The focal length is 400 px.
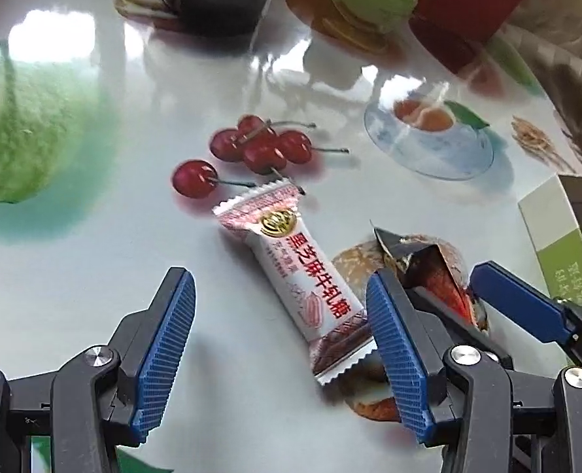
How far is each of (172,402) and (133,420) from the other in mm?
56

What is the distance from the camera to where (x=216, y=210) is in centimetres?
15.0

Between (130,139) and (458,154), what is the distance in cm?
19.0

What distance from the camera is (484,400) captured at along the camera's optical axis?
0.070 metres

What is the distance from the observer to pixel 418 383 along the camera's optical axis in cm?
8.0

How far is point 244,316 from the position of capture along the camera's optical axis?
14.3cm

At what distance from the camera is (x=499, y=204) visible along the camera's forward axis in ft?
0.755

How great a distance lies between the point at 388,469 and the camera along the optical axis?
0.137 metres

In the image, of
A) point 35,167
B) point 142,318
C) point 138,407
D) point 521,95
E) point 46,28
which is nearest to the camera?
point 138,407

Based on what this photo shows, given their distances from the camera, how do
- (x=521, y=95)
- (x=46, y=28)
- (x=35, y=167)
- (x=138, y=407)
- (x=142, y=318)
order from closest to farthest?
(x=138, y=407) → (x=142, y=318) → (x=35, y=167) → (x=46, y=28) → (x=521, y=95)

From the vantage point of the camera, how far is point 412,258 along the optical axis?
174 millimetres

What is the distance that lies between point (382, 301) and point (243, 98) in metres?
0.123

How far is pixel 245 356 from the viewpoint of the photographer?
0.450 feet

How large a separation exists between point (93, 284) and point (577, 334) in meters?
0.196

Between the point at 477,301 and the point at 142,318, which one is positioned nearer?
the point at 142,318

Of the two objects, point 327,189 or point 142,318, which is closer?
point 142,318

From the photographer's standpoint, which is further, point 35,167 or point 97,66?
point 97,66

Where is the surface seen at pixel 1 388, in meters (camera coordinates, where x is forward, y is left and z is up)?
(0.065, 0.060, -0.035)

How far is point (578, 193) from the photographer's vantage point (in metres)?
0.247

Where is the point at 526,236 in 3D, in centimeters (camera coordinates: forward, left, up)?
(22.9, -15.2, -0.5)

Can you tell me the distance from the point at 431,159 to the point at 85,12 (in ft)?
0.694

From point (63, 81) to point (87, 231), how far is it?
0.075 m

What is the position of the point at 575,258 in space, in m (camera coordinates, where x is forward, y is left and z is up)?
(0.198, -0.170, -0.020)
